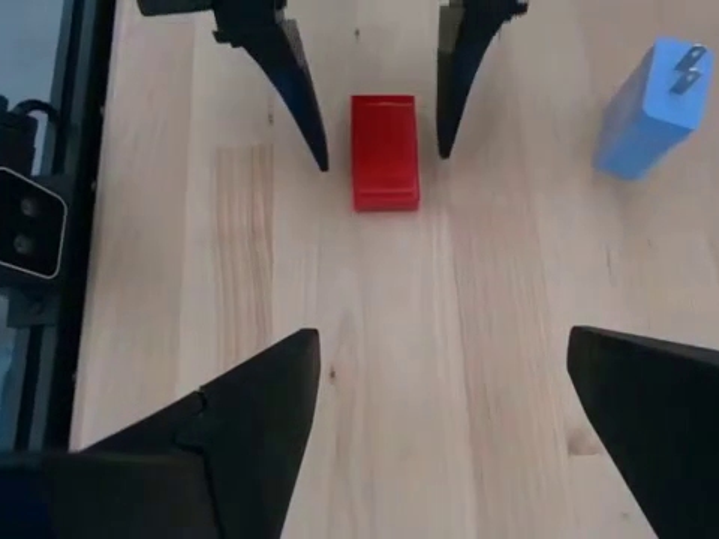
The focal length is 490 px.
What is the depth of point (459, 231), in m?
0.261
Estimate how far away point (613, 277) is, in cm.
25.6
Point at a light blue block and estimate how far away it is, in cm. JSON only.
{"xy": [652, 114], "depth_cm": 22.2}
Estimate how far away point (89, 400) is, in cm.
23.4
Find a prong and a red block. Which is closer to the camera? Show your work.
Prong: at (698, 50), depth ≈ 22.1 cm
Red block: at (385, 184), depth ≈ 25.0 cm
Compare the depths: 22.1 < 25.0
Answer: prong
